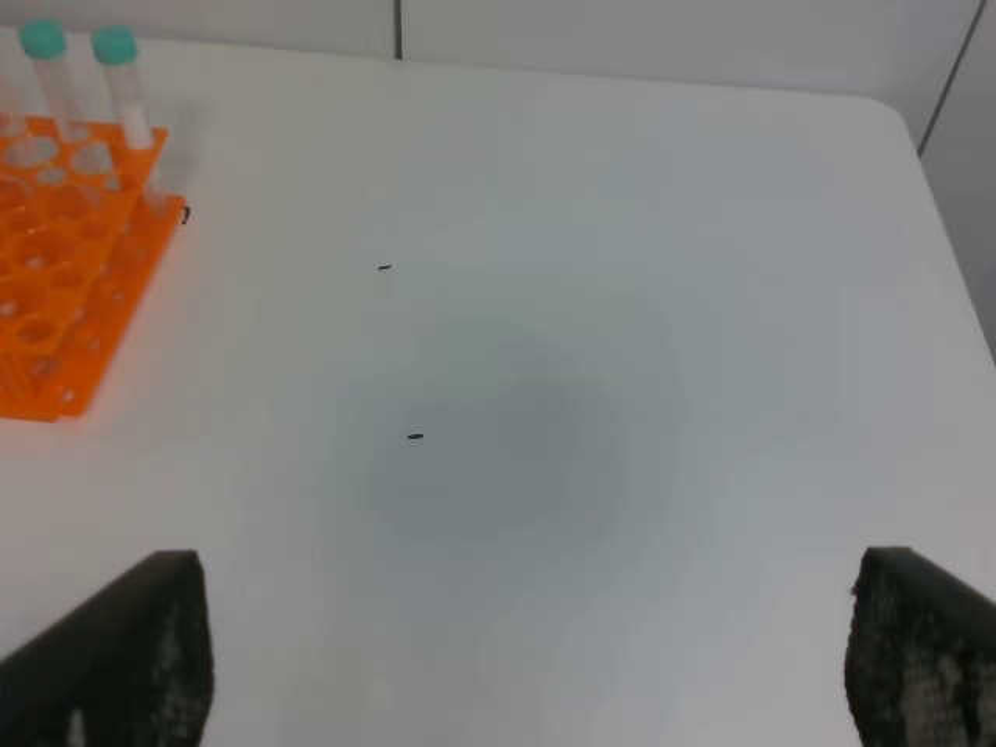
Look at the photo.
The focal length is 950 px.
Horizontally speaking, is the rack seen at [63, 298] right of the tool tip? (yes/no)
No.
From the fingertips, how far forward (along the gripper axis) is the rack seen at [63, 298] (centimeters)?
Approximately 32.5 cm.
